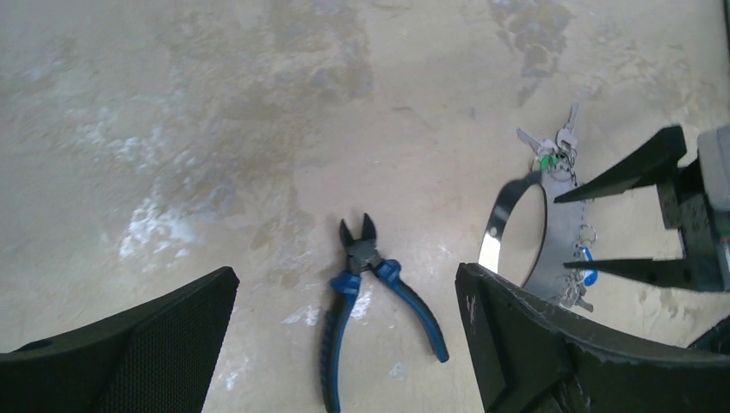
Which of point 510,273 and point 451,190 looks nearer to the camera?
point 451,190

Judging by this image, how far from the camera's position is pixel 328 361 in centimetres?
27.8

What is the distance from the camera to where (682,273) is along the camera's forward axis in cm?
23.6

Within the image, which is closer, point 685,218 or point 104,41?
point 104,41

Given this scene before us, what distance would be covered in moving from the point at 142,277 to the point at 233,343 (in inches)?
2.99

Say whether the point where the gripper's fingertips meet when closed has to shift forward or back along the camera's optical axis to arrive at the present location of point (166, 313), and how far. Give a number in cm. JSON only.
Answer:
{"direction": "back", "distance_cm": 5.7}

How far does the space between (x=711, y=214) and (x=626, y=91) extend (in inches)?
9.37

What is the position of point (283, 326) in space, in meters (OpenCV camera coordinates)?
(-0.065, 0.087, 0.274)

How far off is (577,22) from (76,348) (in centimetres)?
45.5

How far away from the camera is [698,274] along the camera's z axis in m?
0.22

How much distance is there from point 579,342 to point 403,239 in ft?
0.78

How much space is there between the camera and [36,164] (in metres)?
0.21

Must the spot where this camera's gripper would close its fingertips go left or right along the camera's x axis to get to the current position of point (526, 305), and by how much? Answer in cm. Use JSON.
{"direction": "right", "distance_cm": 5.1}

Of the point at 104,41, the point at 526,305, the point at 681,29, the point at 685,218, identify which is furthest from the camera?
the point at 681,29

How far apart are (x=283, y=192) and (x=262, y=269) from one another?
0.06 m

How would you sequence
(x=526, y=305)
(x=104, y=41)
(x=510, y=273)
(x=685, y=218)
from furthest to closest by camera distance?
(x=510, y=273)
(x=685, y=218)
(x=104, y=41)
(x=526, y=305)

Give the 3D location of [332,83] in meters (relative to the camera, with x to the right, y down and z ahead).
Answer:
(-0.029, -0.095, 0.277)

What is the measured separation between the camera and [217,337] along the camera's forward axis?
0.12 meters

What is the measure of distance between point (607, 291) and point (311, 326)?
1.108 ft

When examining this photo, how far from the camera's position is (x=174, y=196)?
24.1cm

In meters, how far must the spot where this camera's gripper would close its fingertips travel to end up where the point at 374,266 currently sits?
0.14

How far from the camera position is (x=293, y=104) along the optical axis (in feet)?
0.88

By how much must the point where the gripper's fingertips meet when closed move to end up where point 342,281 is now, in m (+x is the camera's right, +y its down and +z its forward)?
(-0.013, 0.029, 0.123)

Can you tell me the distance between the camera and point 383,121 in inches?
11.62

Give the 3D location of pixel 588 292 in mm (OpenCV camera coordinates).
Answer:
(238, 90, 401)

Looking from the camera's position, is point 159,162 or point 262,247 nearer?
point 159,162

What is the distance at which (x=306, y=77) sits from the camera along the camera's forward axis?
27.0 cm
